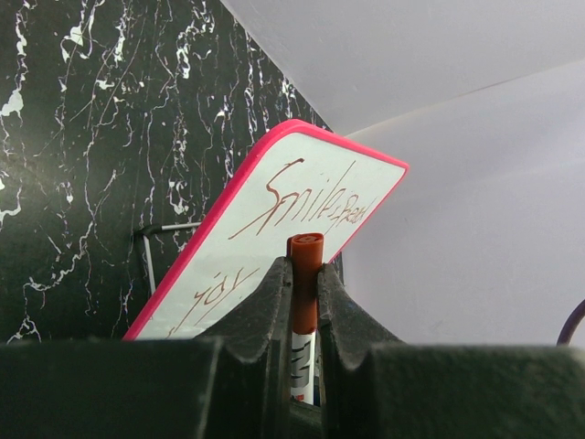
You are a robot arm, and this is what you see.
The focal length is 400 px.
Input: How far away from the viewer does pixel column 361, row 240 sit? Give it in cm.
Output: 95.4
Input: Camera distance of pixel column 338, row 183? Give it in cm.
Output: 34.5
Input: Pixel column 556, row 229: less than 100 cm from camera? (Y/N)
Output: Y
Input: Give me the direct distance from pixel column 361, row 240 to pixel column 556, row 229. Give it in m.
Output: 0.409
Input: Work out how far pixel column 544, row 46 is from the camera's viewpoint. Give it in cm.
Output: 77.4
